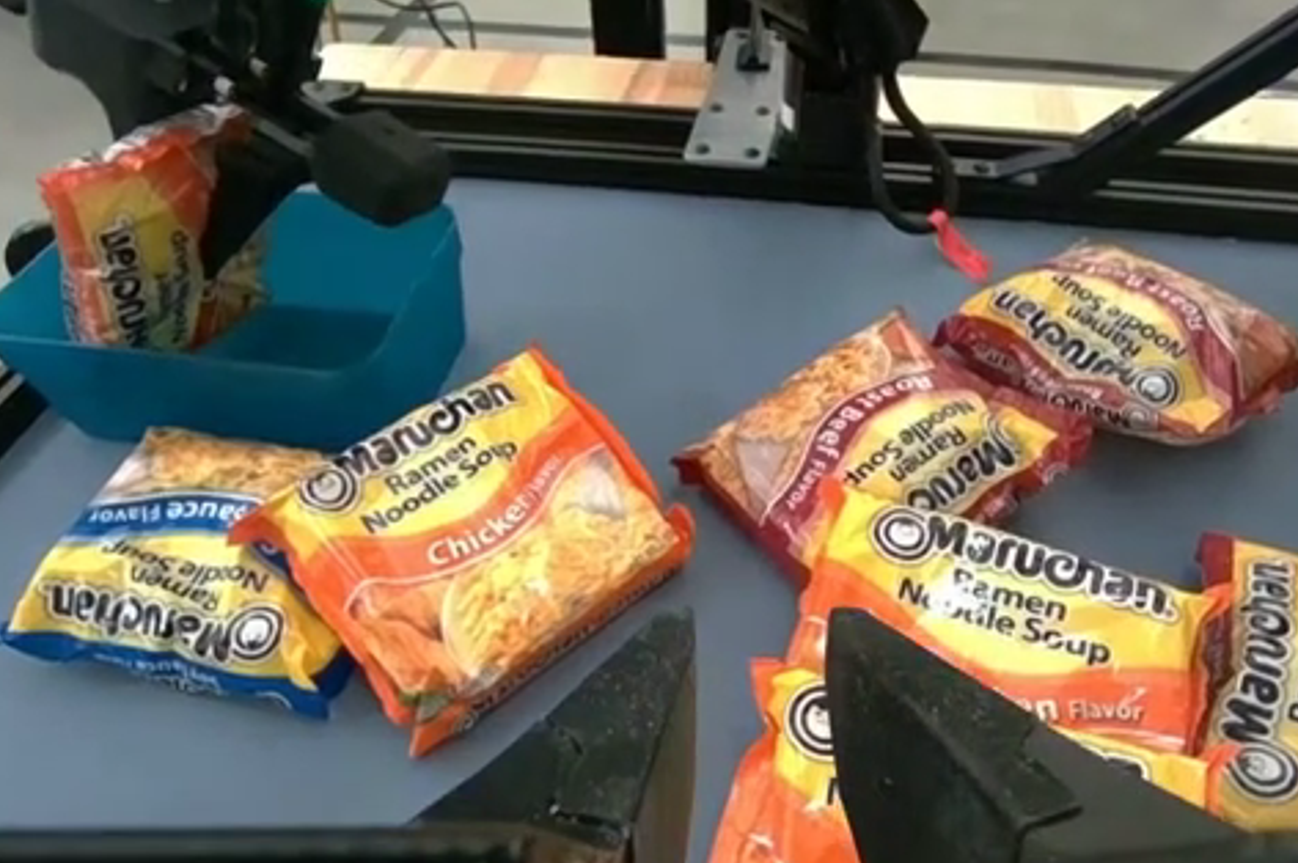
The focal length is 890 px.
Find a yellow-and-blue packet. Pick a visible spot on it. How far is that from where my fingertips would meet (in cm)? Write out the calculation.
Where the fingertips would meet: pixel (764, 645), depth ≈ 11.0 cm
Yellow-and-blue packet: pixel (152, 600), depth ≈ 32.0 cm
Ahead = object depth - fingertip depth = 32.0 - 11.0 = 21.0 cm
Right of the fingertips ≈ -20.1 cm
Down from the fingertips ≈ 2.1 cm
Straight-line distance = sqrt(ahead^2 + right^2 + down^2) = sqrt(21.0^2 + (-20.1)^2 + 2.1^2) = 29.1 cm
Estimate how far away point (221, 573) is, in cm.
32.6
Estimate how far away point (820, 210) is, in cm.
53.3
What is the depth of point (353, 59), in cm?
66.2
